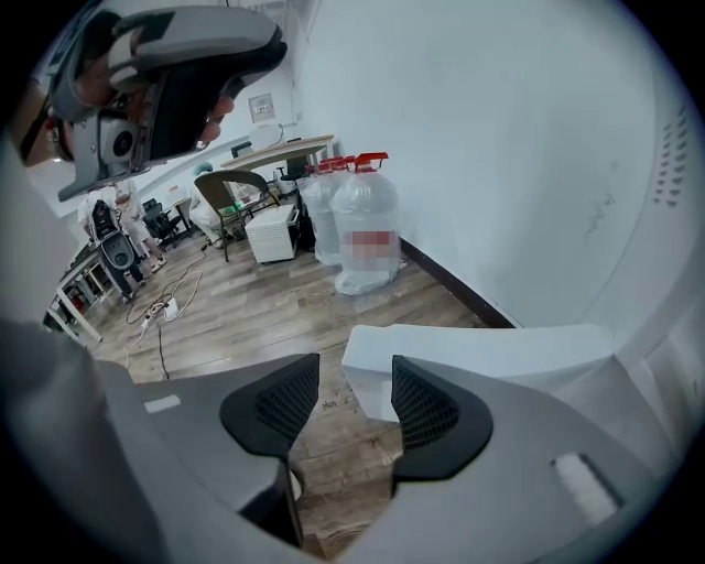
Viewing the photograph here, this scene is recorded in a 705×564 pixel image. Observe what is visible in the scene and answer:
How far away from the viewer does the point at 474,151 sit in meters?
0.35

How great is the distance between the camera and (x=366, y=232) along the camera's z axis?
59.6 cm

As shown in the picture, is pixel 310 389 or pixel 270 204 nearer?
pixel 310 389

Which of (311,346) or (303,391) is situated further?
(311,346)

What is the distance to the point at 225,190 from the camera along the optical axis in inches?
31.12

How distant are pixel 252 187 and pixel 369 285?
1.13m

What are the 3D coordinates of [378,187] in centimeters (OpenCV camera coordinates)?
(8.8, -30.7, 53.1)

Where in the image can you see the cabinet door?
[497, 346]

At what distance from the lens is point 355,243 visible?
631 mm

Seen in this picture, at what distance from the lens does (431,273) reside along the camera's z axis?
28.71 inches

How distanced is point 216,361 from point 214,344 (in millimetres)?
102

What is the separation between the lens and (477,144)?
332mm

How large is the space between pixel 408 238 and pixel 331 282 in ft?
1.50

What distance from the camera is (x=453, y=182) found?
0.48 m

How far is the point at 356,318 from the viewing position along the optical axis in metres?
0.60

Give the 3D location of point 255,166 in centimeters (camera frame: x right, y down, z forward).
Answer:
(-103.5, -116.6, 142.5)

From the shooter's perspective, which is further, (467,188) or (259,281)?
(259,281)

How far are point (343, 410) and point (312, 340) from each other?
25.2 centimetres
